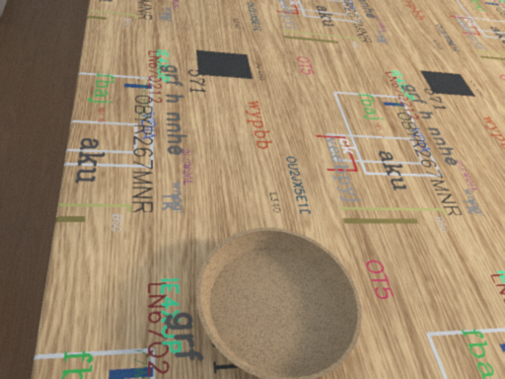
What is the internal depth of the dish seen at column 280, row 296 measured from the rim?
~1.5 cm.
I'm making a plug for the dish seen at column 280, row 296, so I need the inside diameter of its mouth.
~11.2 cm.
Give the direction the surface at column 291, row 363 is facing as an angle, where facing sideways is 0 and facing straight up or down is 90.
~90°.
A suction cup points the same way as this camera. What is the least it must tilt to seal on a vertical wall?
~48°.
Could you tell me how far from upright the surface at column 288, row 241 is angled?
~29°.
